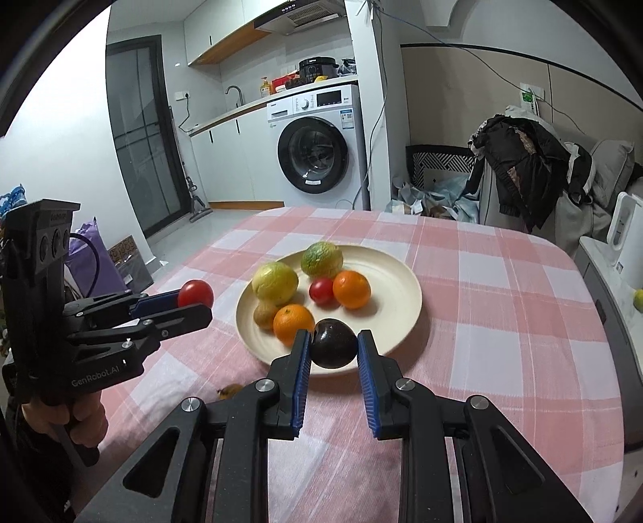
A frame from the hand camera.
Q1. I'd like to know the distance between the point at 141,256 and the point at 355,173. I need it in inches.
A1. ~65.2 inches

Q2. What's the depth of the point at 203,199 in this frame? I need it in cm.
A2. ~277.5 centimeters

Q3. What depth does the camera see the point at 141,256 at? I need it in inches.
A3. ~52.7 inches

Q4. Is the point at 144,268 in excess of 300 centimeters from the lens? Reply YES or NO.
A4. NO

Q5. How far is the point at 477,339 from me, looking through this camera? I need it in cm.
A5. ~22.0 centimeters

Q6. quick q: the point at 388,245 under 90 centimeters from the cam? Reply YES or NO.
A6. YES

